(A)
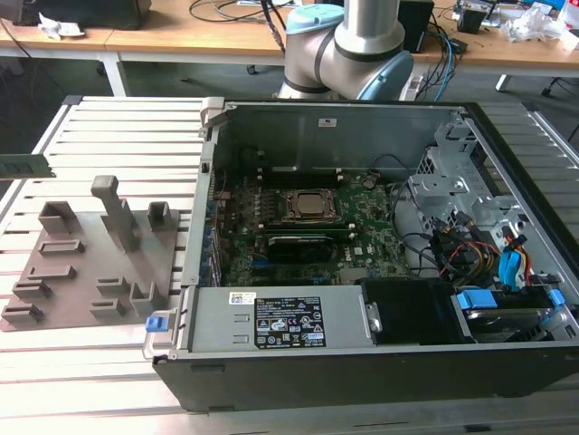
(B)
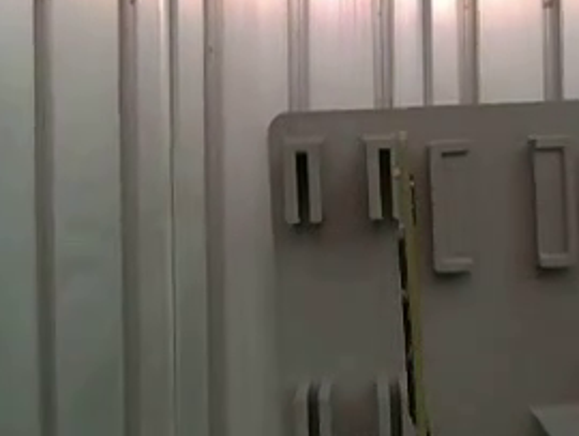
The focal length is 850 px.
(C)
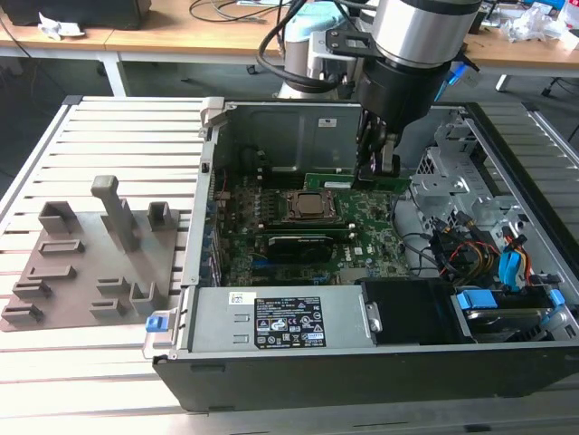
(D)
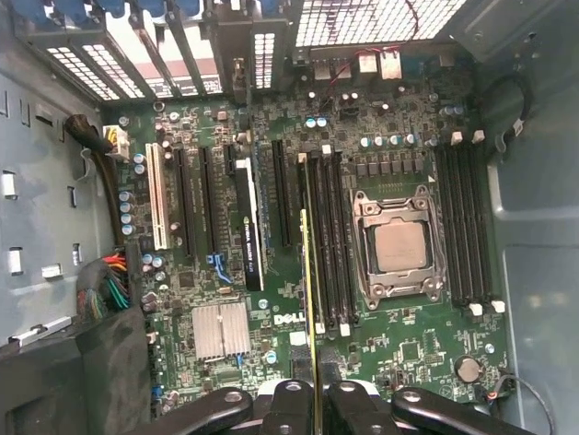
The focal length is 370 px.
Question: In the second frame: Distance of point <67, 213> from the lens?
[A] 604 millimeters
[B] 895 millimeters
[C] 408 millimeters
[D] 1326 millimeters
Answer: C

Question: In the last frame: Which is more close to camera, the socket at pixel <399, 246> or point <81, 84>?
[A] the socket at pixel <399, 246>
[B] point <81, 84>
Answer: B

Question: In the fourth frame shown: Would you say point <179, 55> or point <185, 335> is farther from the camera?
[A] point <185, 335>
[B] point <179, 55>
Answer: A

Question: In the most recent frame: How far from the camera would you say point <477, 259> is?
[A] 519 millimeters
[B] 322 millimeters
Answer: B

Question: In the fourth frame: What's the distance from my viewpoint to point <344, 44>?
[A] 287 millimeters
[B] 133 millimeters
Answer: A

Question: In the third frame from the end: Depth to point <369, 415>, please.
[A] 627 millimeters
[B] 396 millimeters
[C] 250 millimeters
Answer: B

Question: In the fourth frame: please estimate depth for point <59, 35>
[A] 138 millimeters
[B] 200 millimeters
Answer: B

